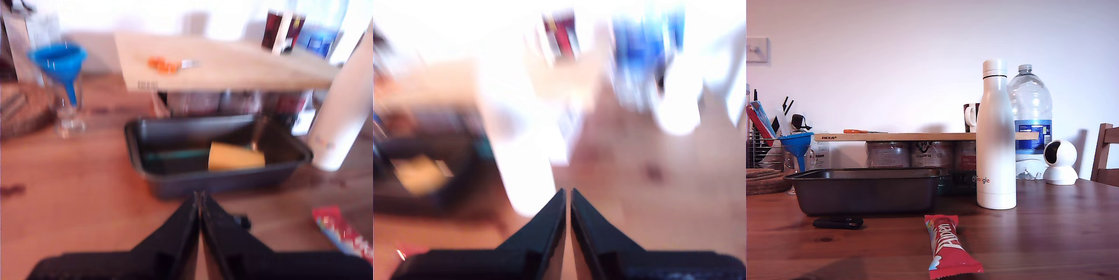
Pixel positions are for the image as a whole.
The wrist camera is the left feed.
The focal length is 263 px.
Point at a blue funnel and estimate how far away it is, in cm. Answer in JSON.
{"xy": [60, 63], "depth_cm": 39.7}
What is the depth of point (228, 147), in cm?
46.1
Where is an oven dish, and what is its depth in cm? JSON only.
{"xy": [175, 181], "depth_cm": 32.6}
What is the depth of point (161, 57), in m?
0.47
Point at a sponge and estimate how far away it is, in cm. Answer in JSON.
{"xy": [234, 158], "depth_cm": 43.4}
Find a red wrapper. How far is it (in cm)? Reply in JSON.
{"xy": [341, 233], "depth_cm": 33.8}
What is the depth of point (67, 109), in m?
0.47
